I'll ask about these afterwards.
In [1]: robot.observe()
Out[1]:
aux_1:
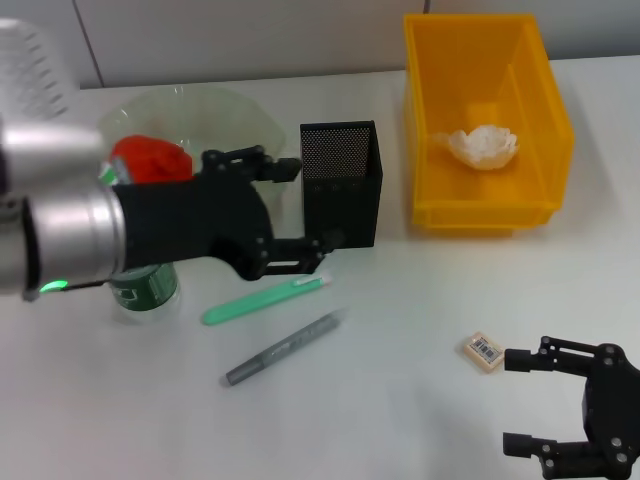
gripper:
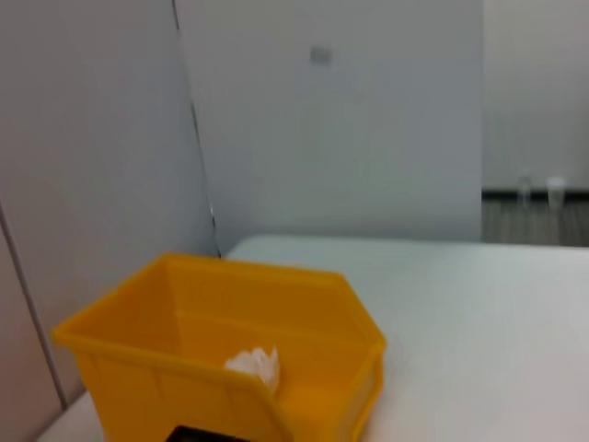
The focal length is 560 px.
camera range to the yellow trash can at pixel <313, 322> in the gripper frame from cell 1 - 468mm
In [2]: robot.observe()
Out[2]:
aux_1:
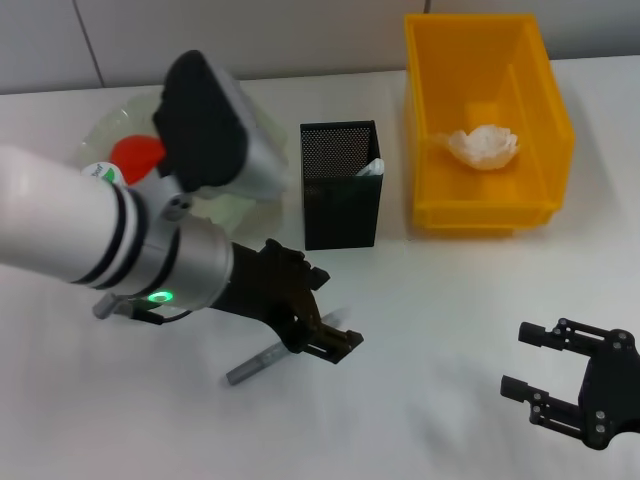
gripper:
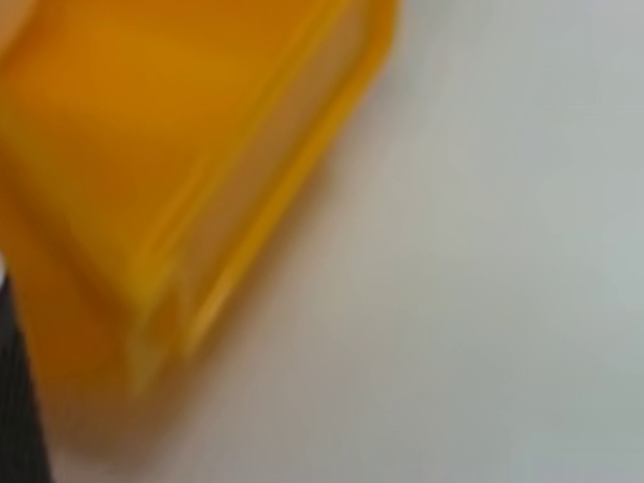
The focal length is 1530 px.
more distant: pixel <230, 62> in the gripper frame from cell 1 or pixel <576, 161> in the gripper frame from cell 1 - pixel <576, 161> in the gripper frame from cell 1
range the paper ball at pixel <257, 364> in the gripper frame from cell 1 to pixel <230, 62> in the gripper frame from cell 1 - 430mm
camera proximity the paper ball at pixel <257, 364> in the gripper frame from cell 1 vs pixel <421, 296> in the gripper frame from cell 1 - the paper ball at pixel <257, 364> in the gripper frame from cell 1
